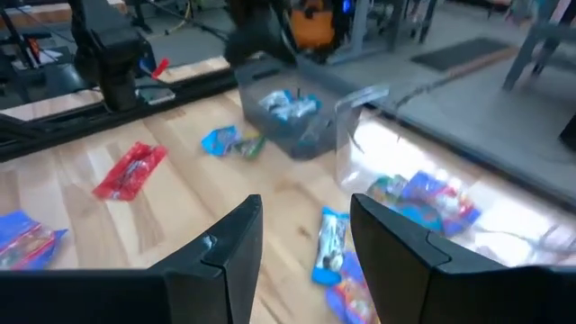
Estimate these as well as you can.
Not the length, the width: how wide is the blue-and-white candy?
29 millimeters
How far is the blue-and-white candy from me, looking through this camera?
312 millimeters
